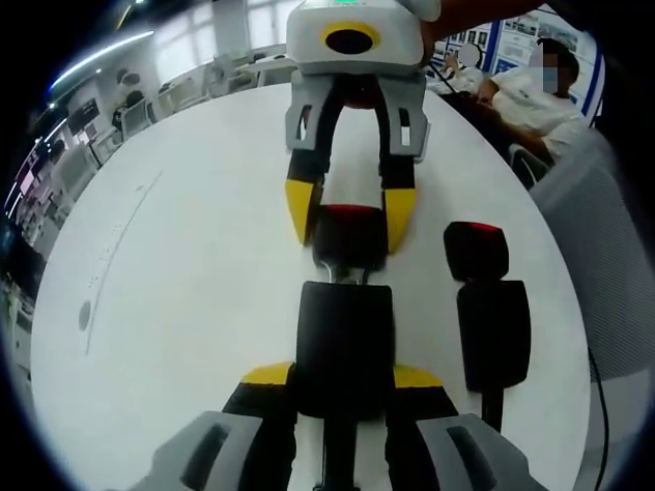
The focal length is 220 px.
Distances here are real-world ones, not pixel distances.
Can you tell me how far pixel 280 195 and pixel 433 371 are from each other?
0.637 feet

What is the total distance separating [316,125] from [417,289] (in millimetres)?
136

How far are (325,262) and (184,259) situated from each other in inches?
5.00

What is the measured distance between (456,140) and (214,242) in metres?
0.377

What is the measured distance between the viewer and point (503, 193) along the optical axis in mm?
214

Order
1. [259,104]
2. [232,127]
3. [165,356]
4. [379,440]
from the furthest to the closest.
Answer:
[259,104], [232,127], [165,356], [379,440]

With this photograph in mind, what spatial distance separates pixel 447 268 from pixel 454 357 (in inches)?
2.72

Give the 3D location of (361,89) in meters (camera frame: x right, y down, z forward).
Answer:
(0.025, -0.128, 0.145)

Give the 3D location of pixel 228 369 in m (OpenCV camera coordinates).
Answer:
(-0.064, 0.077, 0.114)

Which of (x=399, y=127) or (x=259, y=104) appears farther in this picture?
(x=259, y=104)

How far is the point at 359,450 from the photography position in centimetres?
8.3

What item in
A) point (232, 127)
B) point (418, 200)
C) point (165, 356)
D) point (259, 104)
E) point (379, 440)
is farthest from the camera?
point (259, 104)

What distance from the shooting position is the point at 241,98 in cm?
48.4

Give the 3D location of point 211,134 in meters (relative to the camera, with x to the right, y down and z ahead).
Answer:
(-0.215, -0.212, 0.333)

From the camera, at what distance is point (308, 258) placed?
16.2 centimetres

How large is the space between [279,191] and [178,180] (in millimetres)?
167

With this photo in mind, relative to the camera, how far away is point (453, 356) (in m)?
0.113

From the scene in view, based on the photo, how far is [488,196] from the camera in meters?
0.207

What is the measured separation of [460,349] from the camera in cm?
11.5

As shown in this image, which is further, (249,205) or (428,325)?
(249,205)

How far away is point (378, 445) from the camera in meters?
0.083

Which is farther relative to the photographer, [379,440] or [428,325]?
[428,325]

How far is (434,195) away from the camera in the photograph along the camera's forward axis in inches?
8.01
